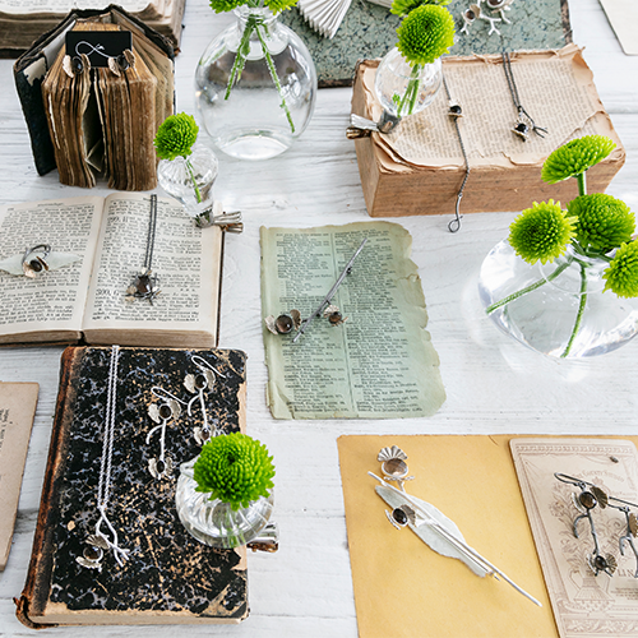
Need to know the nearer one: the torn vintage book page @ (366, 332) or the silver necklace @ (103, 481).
the silver necklace

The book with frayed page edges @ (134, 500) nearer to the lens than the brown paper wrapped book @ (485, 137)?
yes

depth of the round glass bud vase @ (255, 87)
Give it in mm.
636 mm

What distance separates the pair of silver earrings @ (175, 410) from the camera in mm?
555 mm

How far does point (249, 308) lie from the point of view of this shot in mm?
625 mm

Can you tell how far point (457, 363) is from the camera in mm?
615 mm

